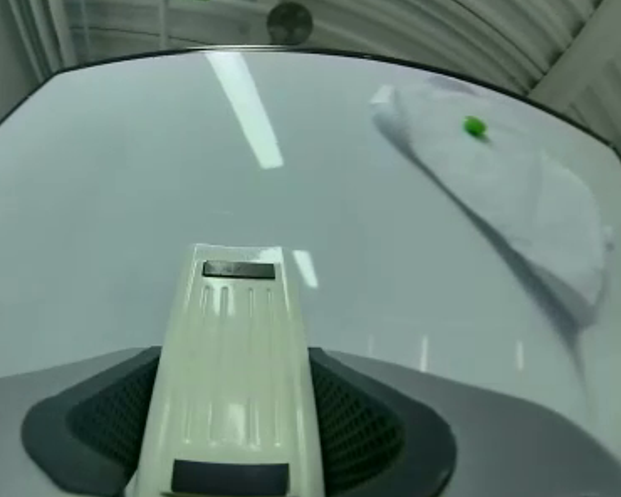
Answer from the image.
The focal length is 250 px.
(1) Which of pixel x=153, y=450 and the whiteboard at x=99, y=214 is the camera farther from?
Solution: the whiteboard at x=99, y=214
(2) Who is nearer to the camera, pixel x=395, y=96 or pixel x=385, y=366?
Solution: pixel x=385, y=366
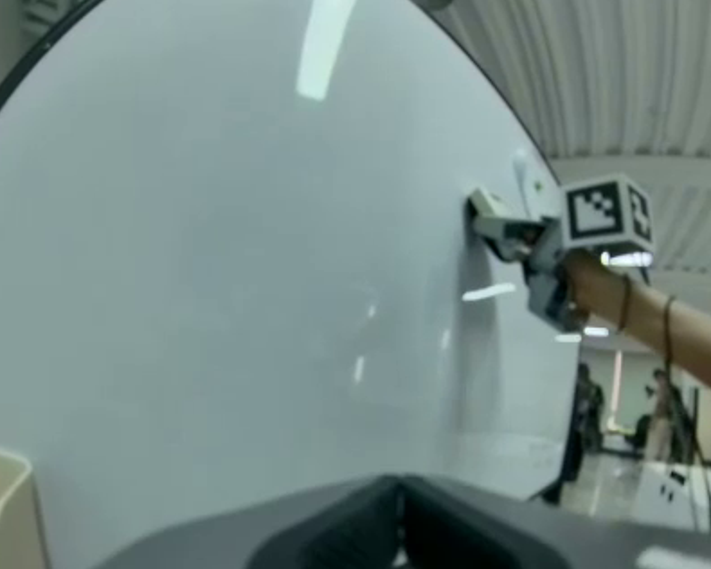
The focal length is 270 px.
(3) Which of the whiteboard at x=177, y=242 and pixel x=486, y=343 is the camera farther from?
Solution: pixel x=486, y=343
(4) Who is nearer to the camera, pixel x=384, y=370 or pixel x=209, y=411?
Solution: pixel x=209, y=411
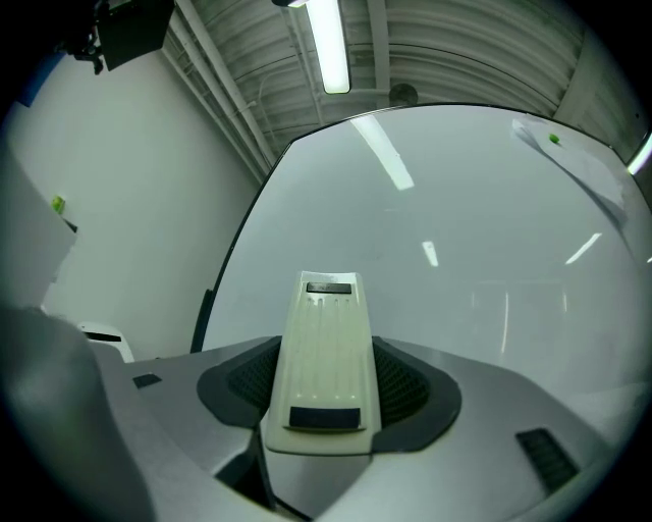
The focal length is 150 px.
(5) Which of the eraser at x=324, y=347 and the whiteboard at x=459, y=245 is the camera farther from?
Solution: the whiteboard
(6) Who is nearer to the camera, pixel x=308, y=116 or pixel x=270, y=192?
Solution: pixel x=270, y=192
